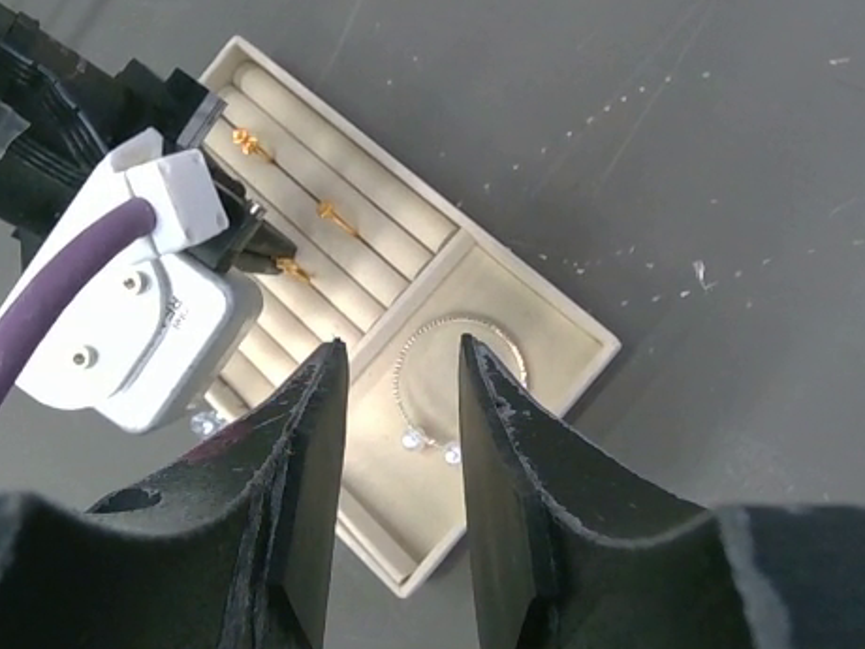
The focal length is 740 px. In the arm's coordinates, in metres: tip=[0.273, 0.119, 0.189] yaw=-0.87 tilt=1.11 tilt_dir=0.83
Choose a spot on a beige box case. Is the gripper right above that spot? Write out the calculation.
Beige box case: pixel (407, 262)
Spot straight below the gripper: (507, 392)
Gap right in the image ≈ -0.042 m
Gap up in the image ≈ 0.056 m
Image right, in the arm's axes = (cos(yaw), sin(yaw)) = (cos(-0.87), sin(-0.87)) = (0.645, -0.764)
Image up, in the arm's axes = (-sin(yaw), cos(yaw)) = (0.764, 0.645)
Move = gap right * image right + gap up * image up = -0.042 * (0.645, -0.764) + 0.056 * (0.764, 0.645) = (0.016, 0.068) m
Target = tip + move = (0.273, 0.119) + (0.016, 0.068) = (0.289, 0.187) m
Distance to move = sqrt(0.016^2 + 0.068^2) = 0.070 m
Lined up (within 0.02 m)? 0.070 >= 0.02, so no
